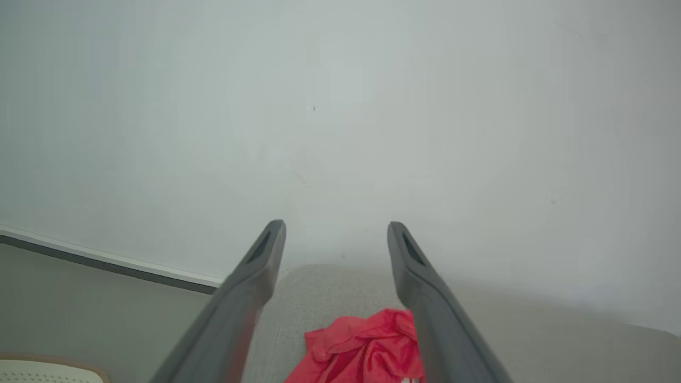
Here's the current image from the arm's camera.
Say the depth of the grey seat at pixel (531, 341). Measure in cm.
40.7 centimetres.
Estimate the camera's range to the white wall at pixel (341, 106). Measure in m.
0.425 metres.
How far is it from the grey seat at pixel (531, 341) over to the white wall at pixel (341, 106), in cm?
49.8 centimetres.
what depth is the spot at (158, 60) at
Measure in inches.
16.5 inches.
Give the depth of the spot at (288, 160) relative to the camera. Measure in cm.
47.4 centimetres.
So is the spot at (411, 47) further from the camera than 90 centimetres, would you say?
No.
